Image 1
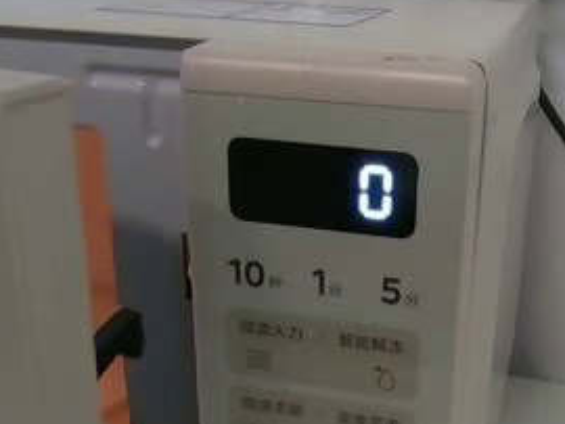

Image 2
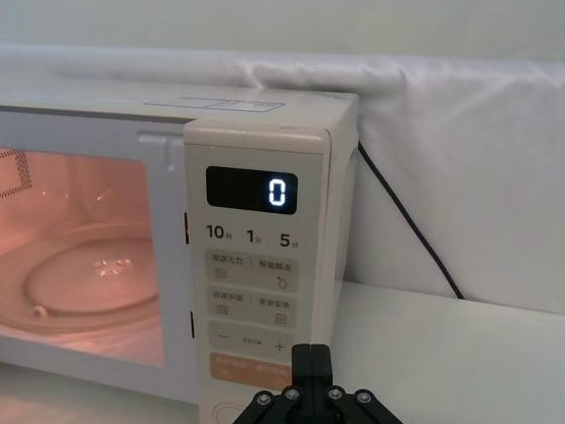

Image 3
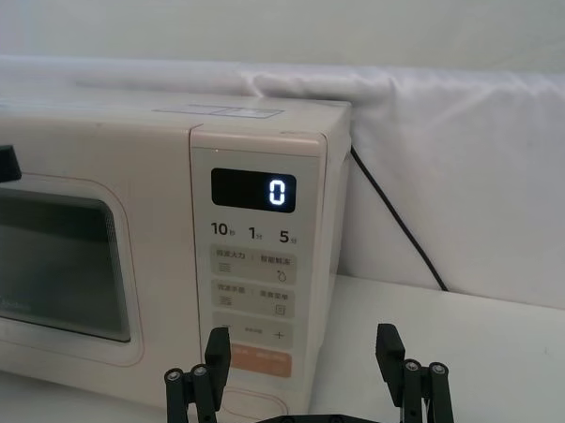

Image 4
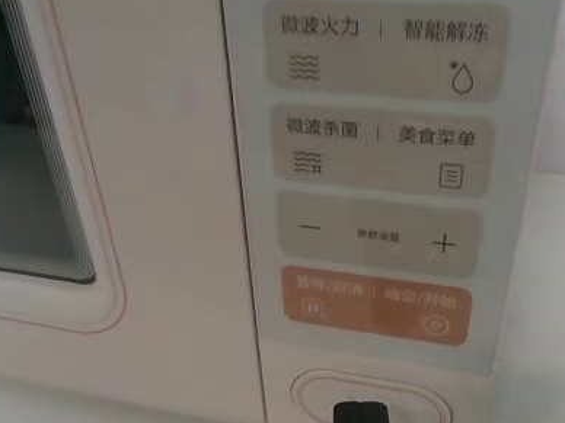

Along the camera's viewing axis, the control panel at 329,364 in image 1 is 23.8 cm out.
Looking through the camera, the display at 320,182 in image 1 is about 22.1 cm away.
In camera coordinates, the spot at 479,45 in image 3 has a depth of 50.6 cm.
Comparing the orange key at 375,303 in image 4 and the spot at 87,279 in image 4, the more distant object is the spot at 87,279 in image 4.
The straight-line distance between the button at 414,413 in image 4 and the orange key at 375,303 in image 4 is 4.9 cm.
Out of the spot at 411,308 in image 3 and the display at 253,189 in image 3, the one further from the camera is the spot at 411,308 in image 3.
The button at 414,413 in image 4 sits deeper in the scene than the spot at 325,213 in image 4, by 3.1 cm.
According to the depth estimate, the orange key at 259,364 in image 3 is 26.6 cm from the camera.
